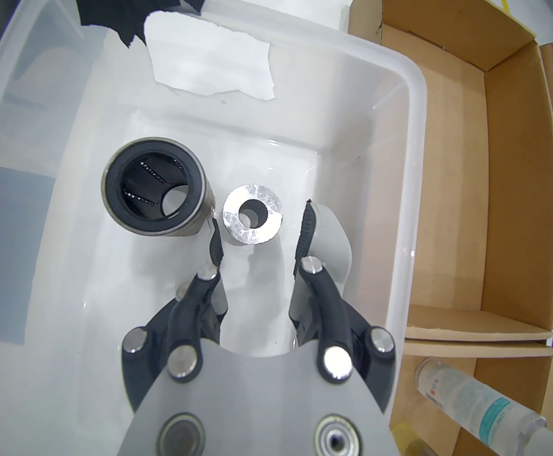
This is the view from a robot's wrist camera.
Give your best guess for how wide the metal sleeve is.
A) 0.02 metres
B) 0.04 metres
Answer: B) 0.04 metres
How wide must the gripper open to fit around the large bearing?
A) 0.03 metres
B) 0.05 metres
Answer: B) 0.05 metres
Okay, the large bearing versus the metal sleeve: which one's closer to the camera?
A) the metal sleeve
B) the large bearing
Answer: B) the large bearing
